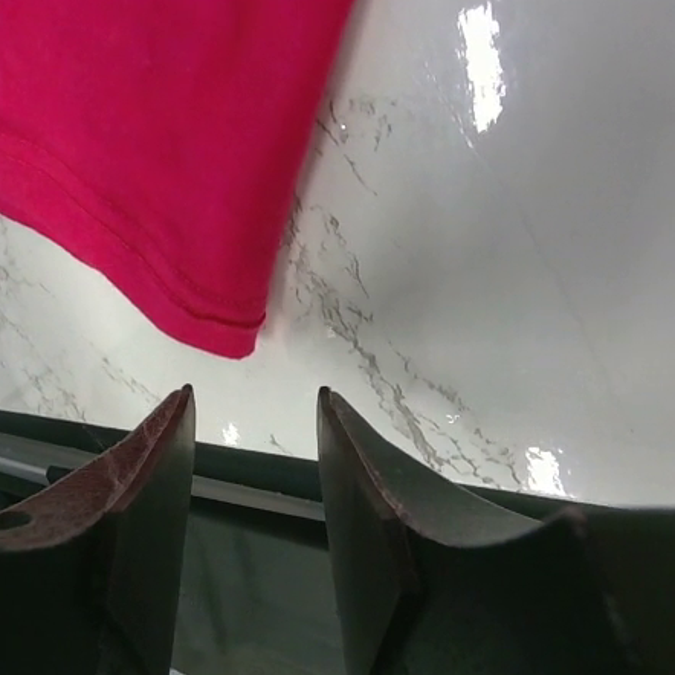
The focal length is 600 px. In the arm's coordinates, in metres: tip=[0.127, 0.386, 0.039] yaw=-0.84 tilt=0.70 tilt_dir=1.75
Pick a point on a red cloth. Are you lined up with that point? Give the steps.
Red cloth: pixel (124, 98)
Where the gripper would land if lowered straight down: (313, 353)
Offset right in the image ≈ -0.057 m
Offset up in the image ≈ 0.066 m
Image right, in the arm's axes = (cos(yaw), sin(yaw)) = (cos(-0.84), sin(-0.84)) = (0.667, -0.745)
Image up, in the arm's axes = (-sin(yaw), cos(yaw)) = (0.745, 0.667)
Move = offset right × image right + offset up × image up = -0.057 × (0.667, -0.745) + 0.066 × (0.745, 0.667) = (0.011, 0.086) m
Target = tip + move = (0.127, 0.386) + (0.011, 0.086) = (0.138, 0.472) m
Distance to move = √(0.011² + 0.086²) = 0.087 m
Lined up (within 0.02 m)? 0.087 ≥ 0.02, so no
